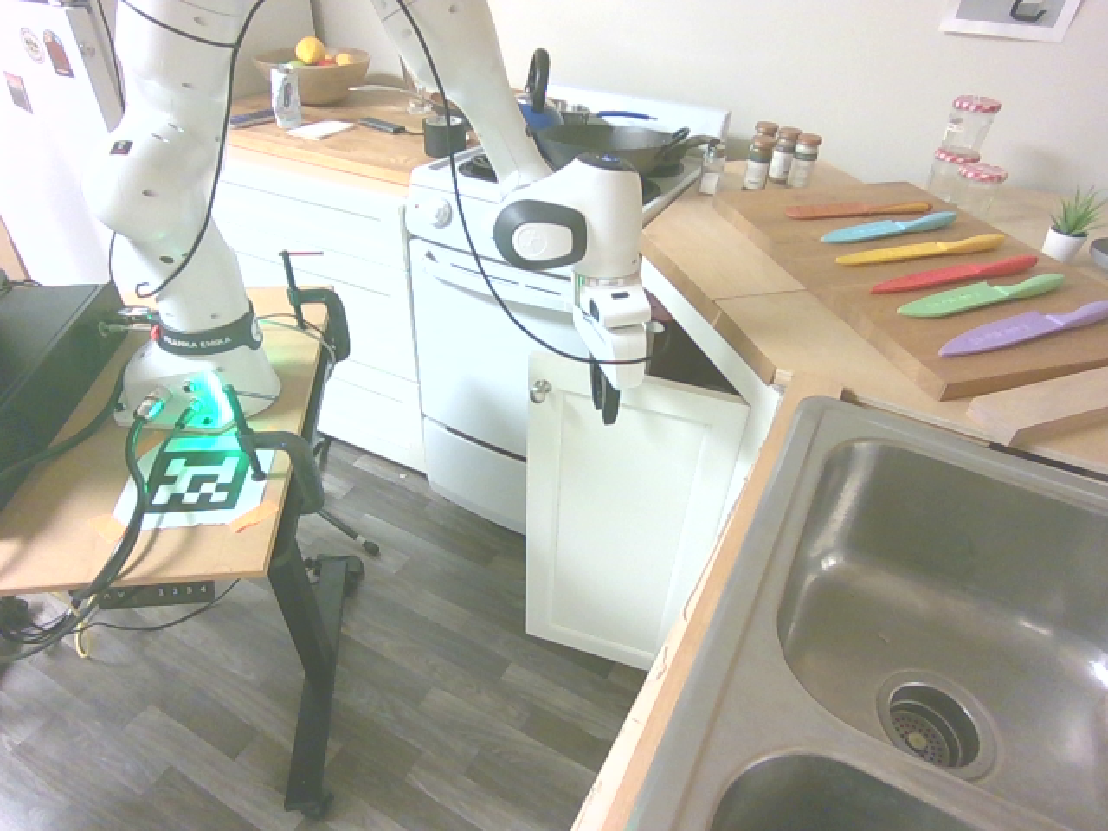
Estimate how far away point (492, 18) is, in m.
0.694
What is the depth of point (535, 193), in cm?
77.5
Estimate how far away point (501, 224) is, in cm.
78.2
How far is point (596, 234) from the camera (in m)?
0.789
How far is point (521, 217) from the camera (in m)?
0.767
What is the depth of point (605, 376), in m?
0.898
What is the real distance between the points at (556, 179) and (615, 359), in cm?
21.7
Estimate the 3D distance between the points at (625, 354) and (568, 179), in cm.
21.0
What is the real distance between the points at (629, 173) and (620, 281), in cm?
12.2
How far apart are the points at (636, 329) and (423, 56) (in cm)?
36.7
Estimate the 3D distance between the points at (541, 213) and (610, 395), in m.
0.265
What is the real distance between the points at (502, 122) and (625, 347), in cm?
30.9
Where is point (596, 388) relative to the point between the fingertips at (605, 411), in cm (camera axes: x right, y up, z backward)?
-1.2, 3.2, 0.1
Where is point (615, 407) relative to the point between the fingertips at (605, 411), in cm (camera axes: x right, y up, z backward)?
1.1, 0.4, 3.7
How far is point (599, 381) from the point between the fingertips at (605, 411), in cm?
4.2
